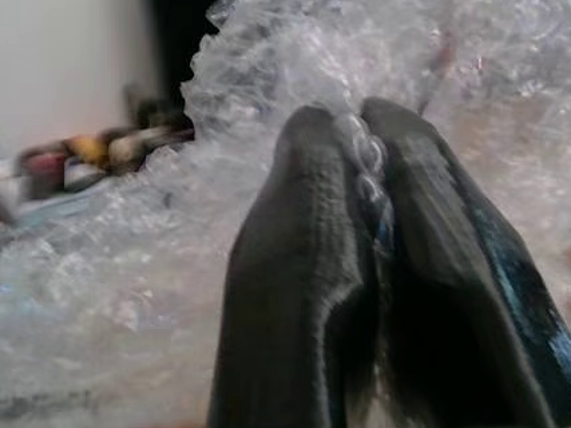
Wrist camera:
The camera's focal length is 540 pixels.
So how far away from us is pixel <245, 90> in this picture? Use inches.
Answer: About 4.6 in
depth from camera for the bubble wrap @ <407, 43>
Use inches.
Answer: About 4.3 in
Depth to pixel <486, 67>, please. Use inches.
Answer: About 4.5 in
